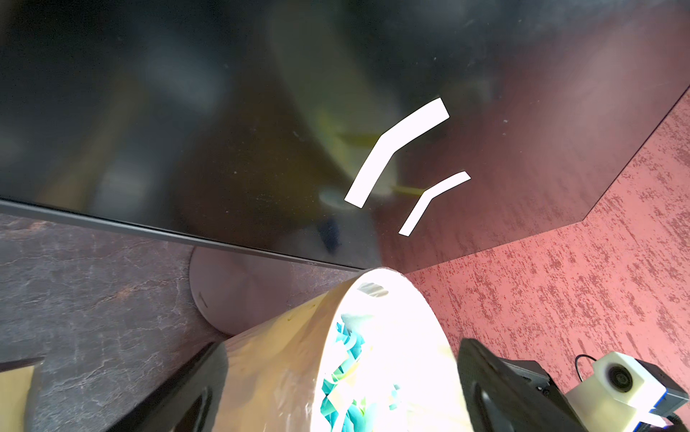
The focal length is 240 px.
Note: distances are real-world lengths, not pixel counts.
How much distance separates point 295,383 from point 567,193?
1.117ft

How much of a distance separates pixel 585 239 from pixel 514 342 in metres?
0.31

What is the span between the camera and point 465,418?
280 millimetres

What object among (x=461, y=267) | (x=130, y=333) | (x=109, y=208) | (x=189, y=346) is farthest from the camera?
(x=461, y=267)

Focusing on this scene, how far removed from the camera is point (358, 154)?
5.97 inches

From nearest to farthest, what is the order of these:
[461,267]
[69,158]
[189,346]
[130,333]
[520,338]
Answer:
1. [69,158]
2. [130,333]
3. [189,346]
4. [520,338]
5. [461,267]

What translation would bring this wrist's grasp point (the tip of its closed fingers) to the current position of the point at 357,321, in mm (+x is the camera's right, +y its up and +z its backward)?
(19, -83, -227)

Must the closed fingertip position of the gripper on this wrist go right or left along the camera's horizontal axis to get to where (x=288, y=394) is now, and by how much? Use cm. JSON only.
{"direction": "left", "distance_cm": 2.9}

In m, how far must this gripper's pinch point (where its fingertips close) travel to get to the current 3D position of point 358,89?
0.10

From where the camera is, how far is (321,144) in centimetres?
13.9

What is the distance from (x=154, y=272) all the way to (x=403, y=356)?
0.36 m

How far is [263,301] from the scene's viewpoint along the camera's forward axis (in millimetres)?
451

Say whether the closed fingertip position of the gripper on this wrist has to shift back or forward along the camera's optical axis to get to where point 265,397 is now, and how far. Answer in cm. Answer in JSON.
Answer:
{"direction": "forward", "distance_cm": 5.6}

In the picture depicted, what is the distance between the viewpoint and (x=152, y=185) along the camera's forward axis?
0.474 feet

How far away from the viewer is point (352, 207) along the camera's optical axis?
0.21m

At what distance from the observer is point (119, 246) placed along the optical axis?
32.4 centimetres

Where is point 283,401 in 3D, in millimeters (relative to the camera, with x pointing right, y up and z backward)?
(-31, -93, -128)

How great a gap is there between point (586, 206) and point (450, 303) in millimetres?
520

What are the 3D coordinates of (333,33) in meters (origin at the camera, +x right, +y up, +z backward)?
(-0.003, 0.062, -0.089)

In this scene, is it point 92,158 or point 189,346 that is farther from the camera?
point 189,346

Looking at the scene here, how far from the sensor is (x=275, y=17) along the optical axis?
81 mm

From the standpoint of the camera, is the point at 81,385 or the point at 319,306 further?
the point at 81,385

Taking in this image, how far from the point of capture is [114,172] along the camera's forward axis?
0.13 meters

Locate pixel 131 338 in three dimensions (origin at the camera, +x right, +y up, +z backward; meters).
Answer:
(-0.263, -0.144, -0.300)

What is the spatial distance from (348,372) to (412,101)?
9.75 inches

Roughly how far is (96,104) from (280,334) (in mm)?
174

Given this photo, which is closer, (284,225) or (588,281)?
(284,225)
